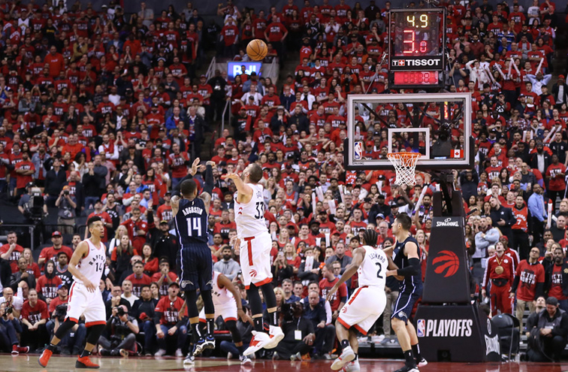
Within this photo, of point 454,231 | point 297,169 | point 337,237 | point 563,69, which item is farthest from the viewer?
point 563,69

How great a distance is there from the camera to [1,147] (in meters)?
22.7

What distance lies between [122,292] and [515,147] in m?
9.51

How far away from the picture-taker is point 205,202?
1416cm

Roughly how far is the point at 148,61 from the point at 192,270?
15.9 metres

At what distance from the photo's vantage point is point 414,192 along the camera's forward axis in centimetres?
1914

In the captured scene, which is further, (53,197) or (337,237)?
(53,197)

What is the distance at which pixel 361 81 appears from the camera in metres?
24.0

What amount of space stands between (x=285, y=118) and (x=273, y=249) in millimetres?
5859

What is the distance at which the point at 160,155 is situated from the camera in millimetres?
21828

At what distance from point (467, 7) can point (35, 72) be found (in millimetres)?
13041

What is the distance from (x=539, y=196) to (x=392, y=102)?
651 centimetres

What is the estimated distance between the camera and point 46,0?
1168 inches

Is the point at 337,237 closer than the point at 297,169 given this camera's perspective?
Yes

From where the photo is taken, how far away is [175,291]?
16.8m

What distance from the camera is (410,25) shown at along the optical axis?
14.2 metres

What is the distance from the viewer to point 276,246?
1822 cm

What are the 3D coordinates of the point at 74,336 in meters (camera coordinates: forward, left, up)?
(16.41, 3.90, -2.80)

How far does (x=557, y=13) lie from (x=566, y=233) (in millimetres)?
11979

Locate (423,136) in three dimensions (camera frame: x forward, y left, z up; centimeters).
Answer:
(1417, -224, 80)

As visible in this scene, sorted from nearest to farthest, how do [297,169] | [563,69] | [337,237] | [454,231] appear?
[454,231], [337,237], [297,169], [563,69]

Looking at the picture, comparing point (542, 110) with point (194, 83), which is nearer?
point (542, 110)

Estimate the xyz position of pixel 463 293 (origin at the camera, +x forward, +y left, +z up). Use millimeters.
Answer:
(14078, -2867, -1719)
